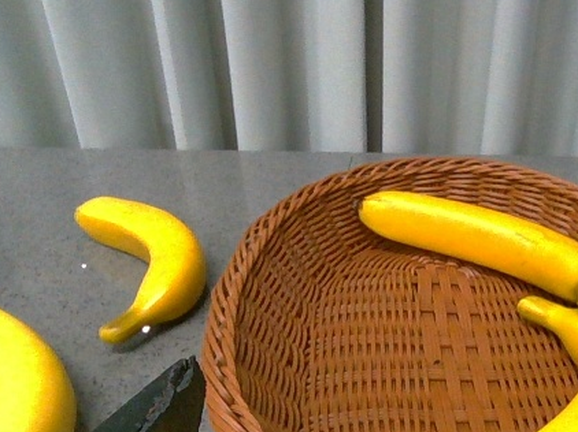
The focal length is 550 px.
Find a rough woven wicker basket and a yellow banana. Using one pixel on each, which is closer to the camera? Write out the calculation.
Rough woven wicker basket: pixel (377, 369), depth: about 30.6 cm
Yellow banana: pixel (510, 245), depth: about 36.0 cm
Depths: 30.6 < 36.0
Closer to the camera: rough woven wicker basket
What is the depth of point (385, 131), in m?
0.64
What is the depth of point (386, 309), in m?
0.35
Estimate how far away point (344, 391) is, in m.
0.29
